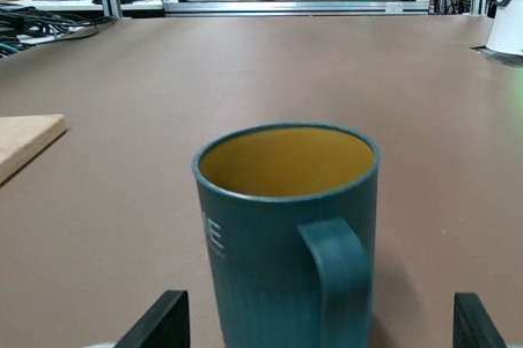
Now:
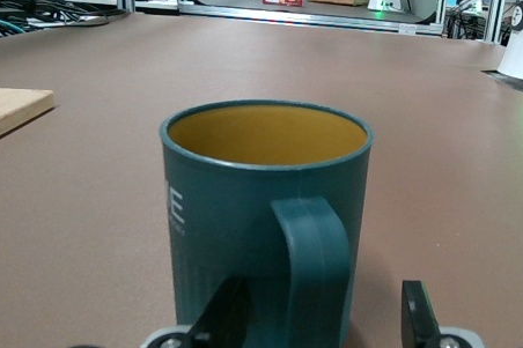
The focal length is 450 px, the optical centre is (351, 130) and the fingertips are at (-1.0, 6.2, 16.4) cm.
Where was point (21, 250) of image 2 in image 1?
[71, 274]
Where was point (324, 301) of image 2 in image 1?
[351, 307]
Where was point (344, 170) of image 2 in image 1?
[357, 191]
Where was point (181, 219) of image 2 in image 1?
[220, 245]
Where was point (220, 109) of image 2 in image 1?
[240, 137]
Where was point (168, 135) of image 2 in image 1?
[200, 172]
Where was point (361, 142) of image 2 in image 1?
[370, 162]
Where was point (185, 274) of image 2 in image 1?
[228, 291]
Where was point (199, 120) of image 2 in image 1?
[223, 150]
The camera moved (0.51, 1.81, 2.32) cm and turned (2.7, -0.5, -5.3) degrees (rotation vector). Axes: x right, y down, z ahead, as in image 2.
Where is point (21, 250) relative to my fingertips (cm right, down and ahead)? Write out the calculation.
Same point in image 1: (71, 274)
Lens distortion: small
Corrected for the turn = (71, 274) rotated by (-2.7, 0.5, 5.3) degrees = (59, 270)
Shift in x = 59 - 21 = 38 px
Pixels from centre = 59 - 351 = -292 px
Depth = (focal length * move right - pixels from centre * move ahead) / shift = (450 * 0.51 - (-292) * 2.32) / 38 = (229.5 - (-677.44)) / 38 = 906.94 / 38 = 23.9 cm
Right of the camera ~ -17.8 cm
Down from the camera ~ 6.4 cm
From the fingertips = (right, down, depth) - fingertips = (-17.8, 6.4, 23.9) - (-1.0, 6.2, 16.4) = (-16.8, 0.2, 7.5) cm
Between the fingers? no
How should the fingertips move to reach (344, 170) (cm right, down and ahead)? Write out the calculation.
Same point in image 1: (357, 191)
Lens distortion: small
Corrected for the turn = (357, 191) rotated by (-2.7, 0.5, 5.3) degrees = (354, 213)
Shift in y = 213 - 170 = 43 px
Pixels from centre = 213 - 130 = 83 px
Depth = (focal length * move down - pixels from centre * move ahead) / shift = (450 * 1.81 - 83 * 2.32) / 43 = (814.5 - 192.56) / 43 = 621.94 / 43 = 14.5 cm
Right of the camera = (x - centre x) * depth / focal length = (344 - 351) * 14.5 / 450 = -0.2 cm
Down from the camera = (y - centre y) * depth / focal length = (170 - 130) * 14.5 / 450 = 1.3 cm
From the fingertips = (right, down, depth) - fingertips = (-0.2, 1.3, 14.5) - (-1.0, 6.2, 16.4) = (0.8, -4.9, -1.9) cm
Between the fingers? no
